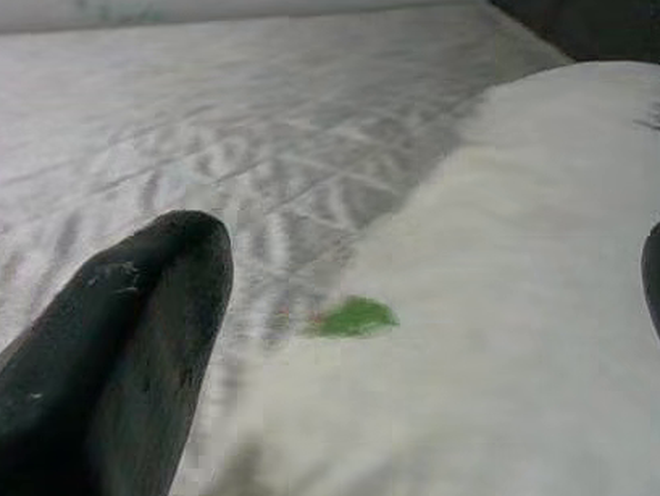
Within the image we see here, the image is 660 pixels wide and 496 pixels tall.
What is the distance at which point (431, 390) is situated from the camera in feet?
0.920

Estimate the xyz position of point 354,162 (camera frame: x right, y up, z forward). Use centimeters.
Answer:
(2.9, 9.9, 76.0)

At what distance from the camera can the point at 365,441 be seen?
281 mm

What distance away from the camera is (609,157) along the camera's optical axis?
0.388 metres

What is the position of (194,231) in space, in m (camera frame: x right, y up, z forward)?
(-0.019, 0.002, 0.094)

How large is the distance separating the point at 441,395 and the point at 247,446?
96 mm

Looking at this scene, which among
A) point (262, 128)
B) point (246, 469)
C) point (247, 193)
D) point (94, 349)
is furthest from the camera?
point (262, 128)

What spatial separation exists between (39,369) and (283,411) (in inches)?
9.85

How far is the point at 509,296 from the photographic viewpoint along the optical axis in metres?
0.304

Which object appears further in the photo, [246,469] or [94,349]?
[246,469]

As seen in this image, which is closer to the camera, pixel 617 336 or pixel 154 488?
pixel 154 488

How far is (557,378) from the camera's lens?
26.7 centimetres

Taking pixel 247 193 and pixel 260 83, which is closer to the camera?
pixel 247 193

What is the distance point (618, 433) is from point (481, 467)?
5.4 centimetres

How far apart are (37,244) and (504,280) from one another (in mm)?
495

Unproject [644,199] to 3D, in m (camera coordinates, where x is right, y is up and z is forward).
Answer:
(0.173, 0.026, 0.346)

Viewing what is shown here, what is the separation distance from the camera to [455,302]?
31.1 centimetres

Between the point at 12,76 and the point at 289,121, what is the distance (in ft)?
1.640

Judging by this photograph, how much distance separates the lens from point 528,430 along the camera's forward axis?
257 millimetres

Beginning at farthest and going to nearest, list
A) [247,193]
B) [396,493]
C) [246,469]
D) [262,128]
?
[262,128], [247,193], [246,469], [396,493]

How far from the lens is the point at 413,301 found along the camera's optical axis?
0.322 m

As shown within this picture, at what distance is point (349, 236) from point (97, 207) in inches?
10.66

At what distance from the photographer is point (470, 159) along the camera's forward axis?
44.4 cm
